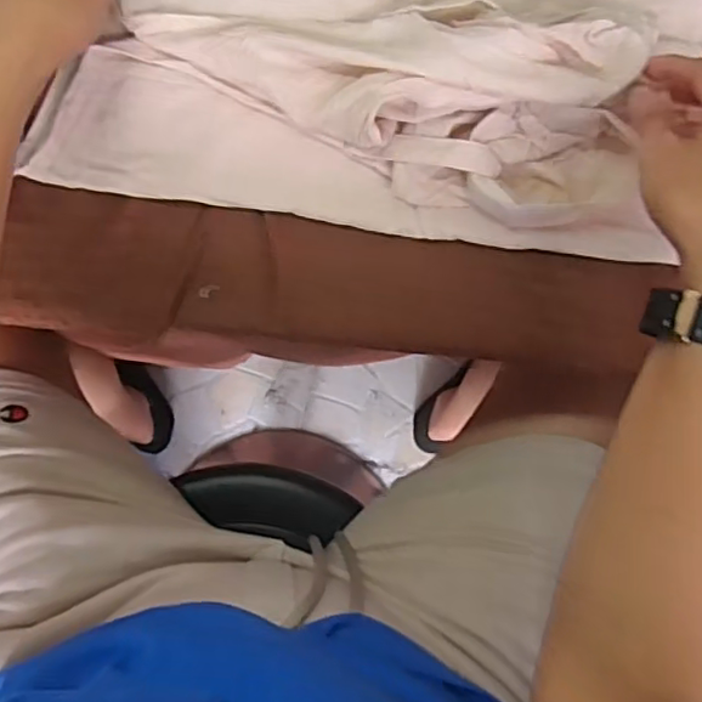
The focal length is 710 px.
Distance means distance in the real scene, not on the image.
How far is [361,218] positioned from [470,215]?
7.2cm

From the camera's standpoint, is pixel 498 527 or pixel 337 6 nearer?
pixel 337 6

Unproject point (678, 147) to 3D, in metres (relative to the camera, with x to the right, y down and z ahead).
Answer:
(0.165, -0.104, 0.361)

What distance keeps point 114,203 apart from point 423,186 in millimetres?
206

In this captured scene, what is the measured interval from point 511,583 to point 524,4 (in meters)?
0.401

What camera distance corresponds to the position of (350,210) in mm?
462

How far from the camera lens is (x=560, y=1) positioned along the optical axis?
48.1cm

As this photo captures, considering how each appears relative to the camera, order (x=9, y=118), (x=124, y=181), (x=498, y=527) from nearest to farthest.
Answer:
(x=9, y=118) < (x=124, y=181) < (x=498, y=527)

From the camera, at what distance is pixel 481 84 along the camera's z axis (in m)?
0.428

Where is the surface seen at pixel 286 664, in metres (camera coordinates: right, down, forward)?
(-0.033, 0.154, 0.365)

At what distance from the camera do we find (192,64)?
0.458m

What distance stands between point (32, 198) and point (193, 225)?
11.2 cm

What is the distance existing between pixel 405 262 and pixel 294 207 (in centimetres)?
8.3

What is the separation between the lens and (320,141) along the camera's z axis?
0.456 metres

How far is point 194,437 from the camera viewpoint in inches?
42.53

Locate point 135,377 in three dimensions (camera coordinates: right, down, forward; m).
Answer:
(-0.338, 0.037, 1.105)

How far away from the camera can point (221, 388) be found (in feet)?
3.736

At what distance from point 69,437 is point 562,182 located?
1.380 feet

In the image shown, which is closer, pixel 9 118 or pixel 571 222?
pixel 9 118

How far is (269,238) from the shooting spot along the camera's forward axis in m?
0.460

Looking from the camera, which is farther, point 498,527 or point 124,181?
point 498,527

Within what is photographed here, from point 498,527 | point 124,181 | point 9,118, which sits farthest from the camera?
point 498,527

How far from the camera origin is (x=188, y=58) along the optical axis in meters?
0.458
